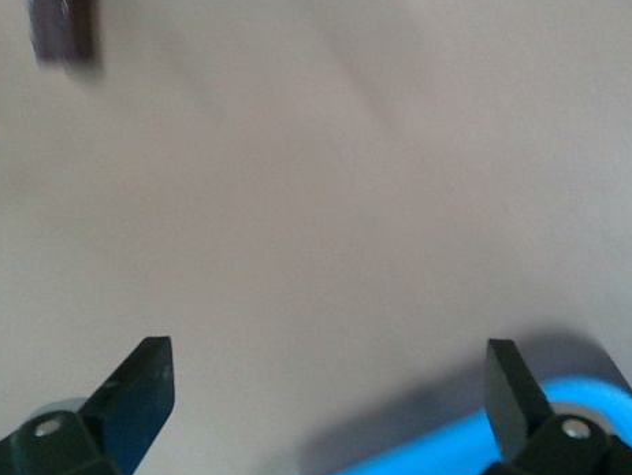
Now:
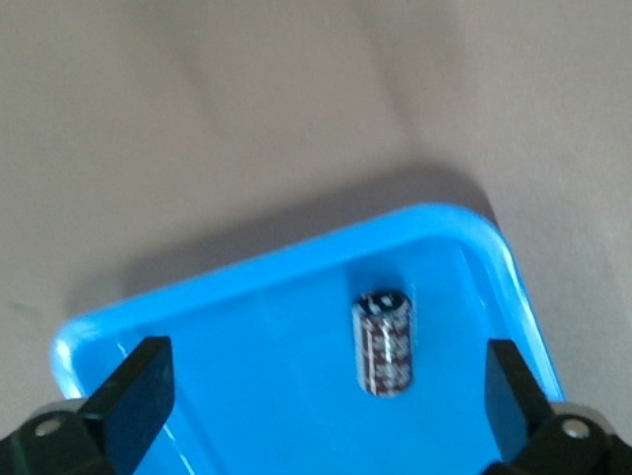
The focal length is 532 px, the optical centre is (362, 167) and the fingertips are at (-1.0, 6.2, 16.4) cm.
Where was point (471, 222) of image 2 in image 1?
[603, 391]
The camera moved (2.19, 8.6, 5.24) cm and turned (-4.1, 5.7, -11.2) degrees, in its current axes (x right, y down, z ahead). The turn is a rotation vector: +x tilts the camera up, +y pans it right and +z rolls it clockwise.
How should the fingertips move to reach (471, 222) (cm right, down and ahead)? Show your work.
In image 1: (603, 391)
Lens distortion: small
Corrected for the turn = (603, 391) rotated by (4.1, -5.7, 11.2) degrees = (495, 375)
Parallax in y = 375 − 222 = 153 px
Pixels from centre = 375 − 167 = 208 px
Depth = (focal length × move down − pixels from centre × move ahead) ÷ parallax = (532 × 8.6 − 208 × 5.24) ÷ 153 = (4575.2 − 1089.92) ÷ 153 = 3485.28 ÷ 153 = 22.8 cm
Right of the camera = (x − centre x) × depth ÷ focal length = (471 − 362) × 22.8 ÷ 532 = 4.7 cm
Down from the camera = (y − centre y) × depth ÷ focal length = (222 − 167) × 22.8 ÷ 532 = 2.4 cm
From the fingertips = (right, down, depth) − fingertips = (4.7, 2.4, 22.8) − (-1.0, 6.2, 16.4) = (5.7, -3.8, 6.4) cm
If I closed now, would that point be between the fingertips? no
